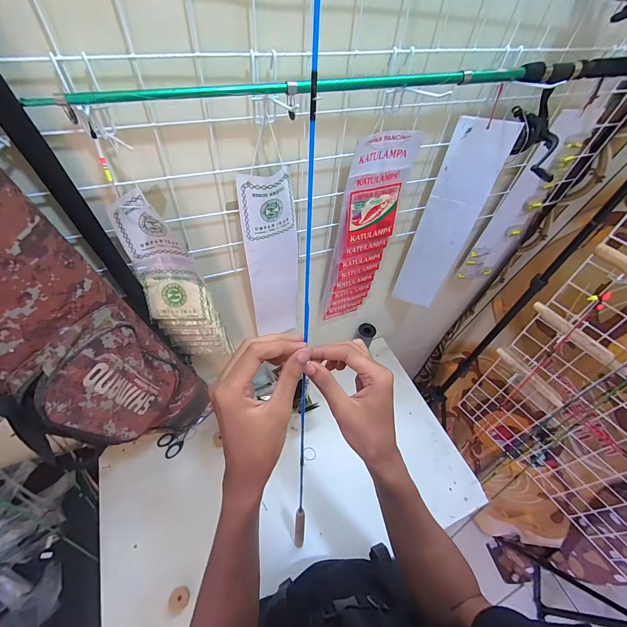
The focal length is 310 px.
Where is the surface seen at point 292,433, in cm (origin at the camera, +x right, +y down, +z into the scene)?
(-5.3, 30.3, 78.0)

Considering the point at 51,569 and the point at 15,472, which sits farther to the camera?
the point at 15,472

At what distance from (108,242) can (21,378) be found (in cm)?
18.5

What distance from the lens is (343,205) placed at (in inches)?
19.82

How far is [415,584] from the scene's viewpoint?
330mm

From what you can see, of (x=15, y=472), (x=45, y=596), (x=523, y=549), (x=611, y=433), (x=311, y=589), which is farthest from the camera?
(x=523, y=549)

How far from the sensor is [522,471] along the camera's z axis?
3.226 ft

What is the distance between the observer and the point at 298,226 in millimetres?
517

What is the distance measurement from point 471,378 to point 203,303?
1038 mm

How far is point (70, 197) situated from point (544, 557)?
1636 mm

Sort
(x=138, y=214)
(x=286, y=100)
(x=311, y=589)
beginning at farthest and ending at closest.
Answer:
(x=311, y=589), (x=138, y=214), (x=286, y=100)

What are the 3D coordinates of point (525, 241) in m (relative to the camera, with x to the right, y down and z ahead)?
(0.575, -0.196, 0.838)

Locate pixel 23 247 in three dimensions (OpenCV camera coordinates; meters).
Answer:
(-0.280, -0.064, 0.298)

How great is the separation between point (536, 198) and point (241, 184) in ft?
2.127

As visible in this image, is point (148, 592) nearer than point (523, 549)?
Yes

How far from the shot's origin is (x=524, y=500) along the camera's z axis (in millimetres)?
1037

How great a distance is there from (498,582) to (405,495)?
4.447ft

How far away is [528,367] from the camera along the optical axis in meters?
0.795

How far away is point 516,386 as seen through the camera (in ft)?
2.914

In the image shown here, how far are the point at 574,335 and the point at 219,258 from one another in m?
0.739

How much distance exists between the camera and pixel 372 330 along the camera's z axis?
861mm

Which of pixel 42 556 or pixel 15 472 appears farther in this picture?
pixel 15 472

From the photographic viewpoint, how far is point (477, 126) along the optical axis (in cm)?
47.8
